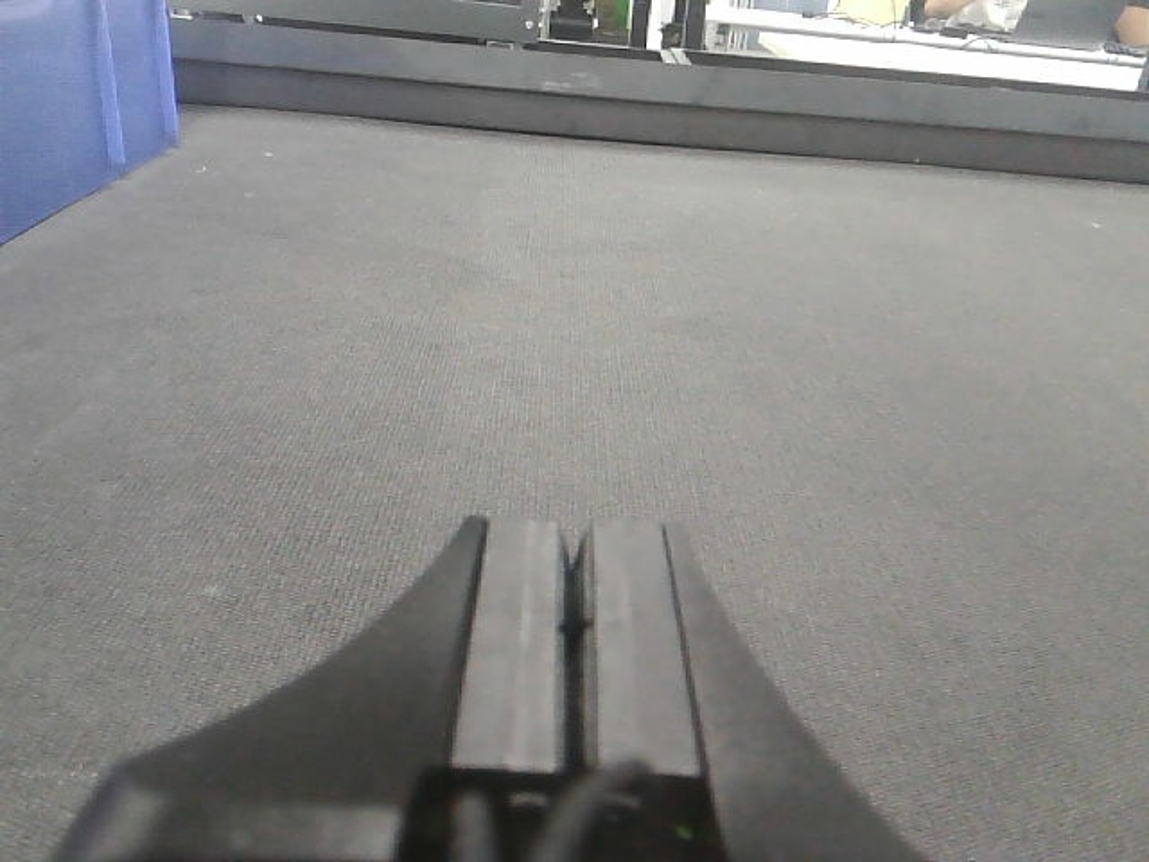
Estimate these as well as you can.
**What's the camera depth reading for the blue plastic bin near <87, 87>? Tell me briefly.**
Maybe 23.0 in.

